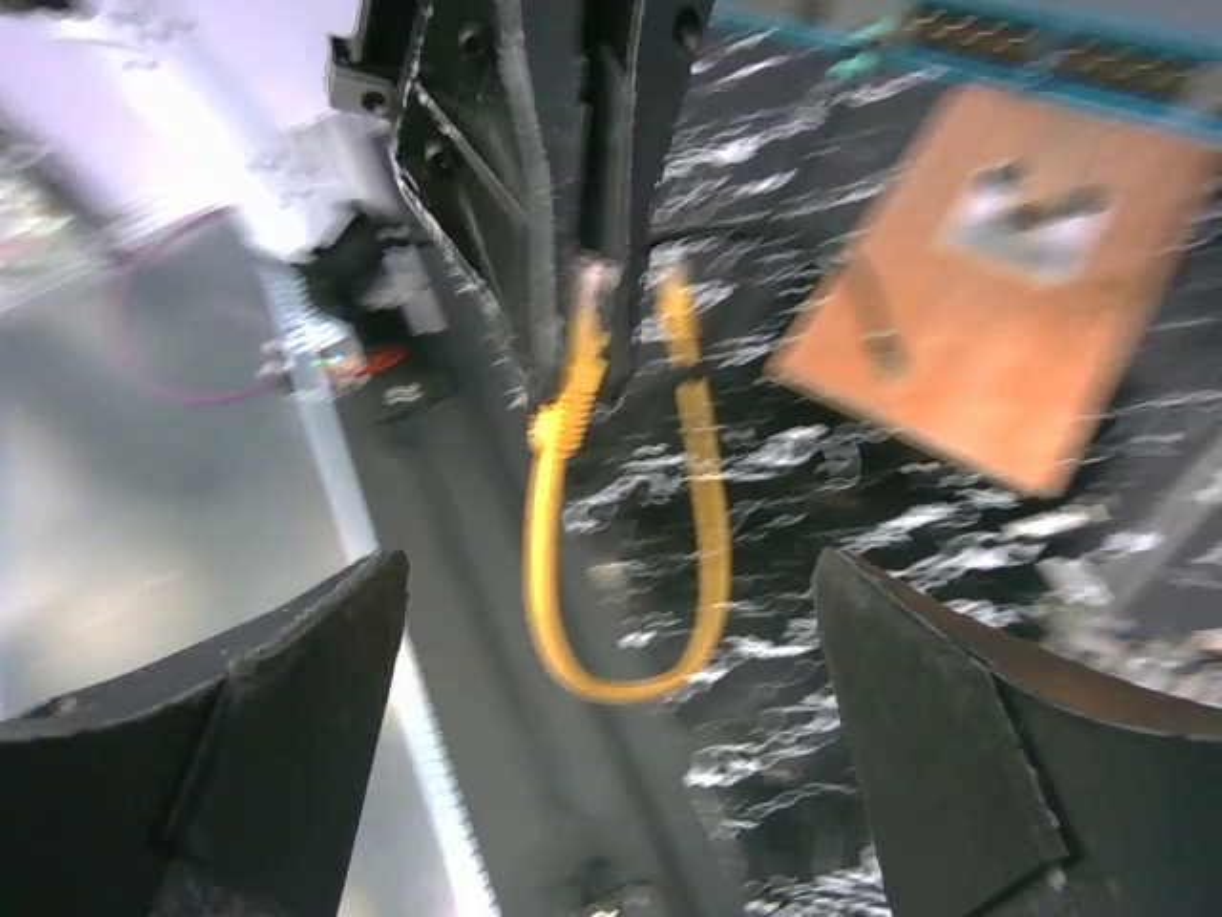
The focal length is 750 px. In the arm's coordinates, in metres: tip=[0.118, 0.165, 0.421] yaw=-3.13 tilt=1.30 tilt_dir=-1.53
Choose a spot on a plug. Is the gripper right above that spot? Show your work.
Plug: at (596, 287)
Going straight down, the gripper lands at: (689, 738)
Error right in the image ≈ 0.000 m
Error up in the image ≈ 0.056 m
Image right, in the arm's axes = (cos(yaw), sin(yaw)) = (cos(-3.13), sin(-3.13)) = (-1.000, -0.012)
Image up, in the arm's axes = (-sin(yaw), cos(yaw)) = (0.012, -1.000)
Move = error right × image right + error up × image up = 0.000 × (-1.000, -0.012) + 0.056 × (0.012, -1.000) = (0.001, -0.056) m
Goal = tip + move = (0.118, 0.165) + (0.001, -0.056) = (0.119, 0.109) m
Length of the move = √(0.001² + (-0.056)²) = 0.056 m
Lined up (within 0.02 m)? 0.056 ≥ 0.02, so no
